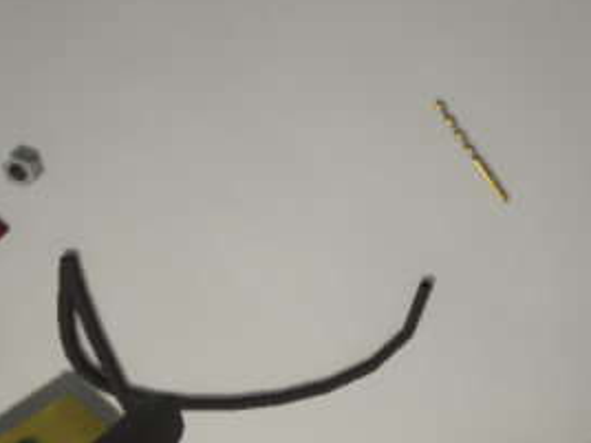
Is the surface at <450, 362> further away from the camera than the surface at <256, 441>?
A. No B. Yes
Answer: A
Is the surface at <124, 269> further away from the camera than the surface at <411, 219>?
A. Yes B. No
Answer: A
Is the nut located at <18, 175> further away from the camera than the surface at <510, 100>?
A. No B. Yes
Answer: B
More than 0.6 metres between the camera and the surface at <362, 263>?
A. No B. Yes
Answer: A
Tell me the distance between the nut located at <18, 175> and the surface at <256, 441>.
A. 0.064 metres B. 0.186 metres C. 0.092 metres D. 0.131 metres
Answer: B
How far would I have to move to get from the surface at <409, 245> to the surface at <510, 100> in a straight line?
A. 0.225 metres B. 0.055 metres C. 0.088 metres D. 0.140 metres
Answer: C
